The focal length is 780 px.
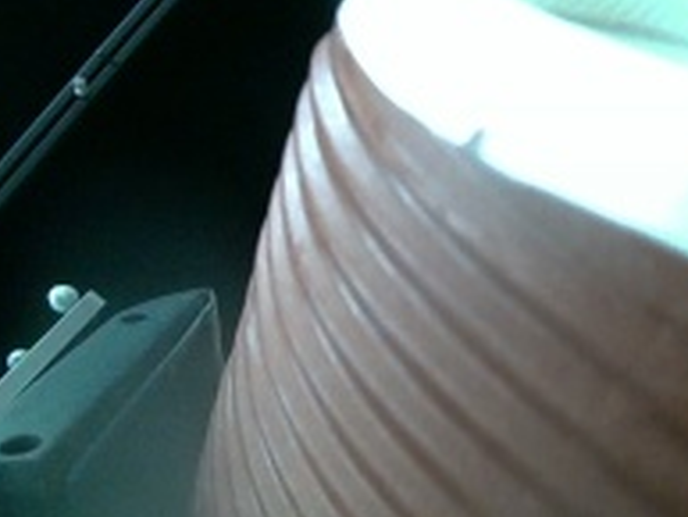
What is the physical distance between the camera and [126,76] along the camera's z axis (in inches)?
49.32

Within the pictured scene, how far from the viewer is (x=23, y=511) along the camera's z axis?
0.06m

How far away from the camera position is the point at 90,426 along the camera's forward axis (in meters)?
0.07

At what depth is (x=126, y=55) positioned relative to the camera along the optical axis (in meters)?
1.24

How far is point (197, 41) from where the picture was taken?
4.174ft

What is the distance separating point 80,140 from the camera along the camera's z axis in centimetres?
124.4

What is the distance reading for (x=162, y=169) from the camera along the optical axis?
1281 millimetres

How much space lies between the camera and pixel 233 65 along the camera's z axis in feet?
4.23

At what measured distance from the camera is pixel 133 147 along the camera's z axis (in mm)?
1265
